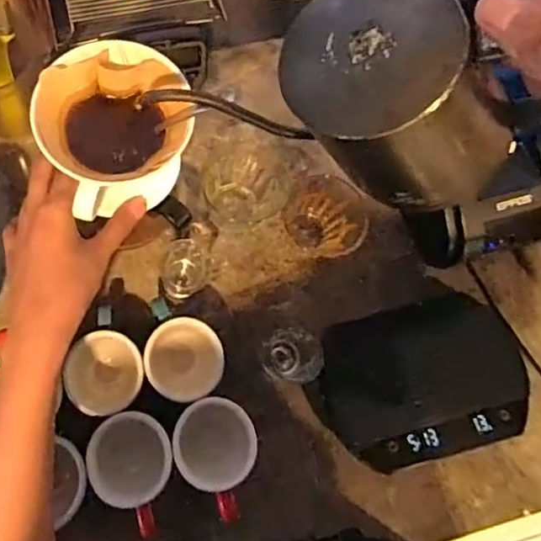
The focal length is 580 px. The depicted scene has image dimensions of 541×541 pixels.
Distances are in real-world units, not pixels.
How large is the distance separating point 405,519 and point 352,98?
40.3 cm

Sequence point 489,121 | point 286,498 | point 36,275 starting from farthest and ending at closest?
point 286,498, point 36,275, point 489,121

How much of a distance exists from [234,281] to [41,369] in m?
0.223

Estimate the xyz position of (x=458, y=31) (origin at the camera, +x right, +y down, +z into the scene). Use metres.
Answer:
(0.082, -0.109, 0.259)

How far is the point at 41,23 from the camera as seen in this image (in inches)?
21.03

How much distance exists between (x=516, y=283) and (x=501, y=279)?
0.014m

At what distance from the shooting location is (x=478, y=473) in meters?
0.572

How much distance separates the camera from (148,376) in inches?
18.65

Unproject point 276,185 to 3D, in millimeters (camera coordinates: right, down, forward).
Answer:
(2, -89, 578)

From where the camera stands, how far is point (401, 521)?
553mm

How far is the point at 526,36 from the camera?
0.803 ft

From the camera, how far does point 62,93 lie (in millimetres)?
379

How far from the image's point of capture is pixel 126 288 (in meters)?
0.538

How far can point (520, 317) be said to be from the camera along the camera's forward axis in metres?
0.607

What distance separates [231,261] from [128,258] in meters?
0.101

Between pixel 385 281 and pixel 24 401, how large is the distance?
1.148ft

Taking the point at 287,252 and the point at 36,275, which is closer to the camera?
the point at 36,275

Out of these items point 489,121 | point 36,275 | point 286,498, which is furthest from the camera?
point 286,498

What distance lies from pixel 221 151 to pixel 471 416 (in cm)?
32.2

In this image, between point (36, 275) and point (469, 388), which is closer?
point (36, 275)

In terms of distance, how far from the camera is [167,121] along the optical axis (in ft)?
1.365

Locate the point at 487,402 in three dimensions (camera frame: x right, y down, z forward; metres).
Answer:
(0.174, 0.102, 0.559)
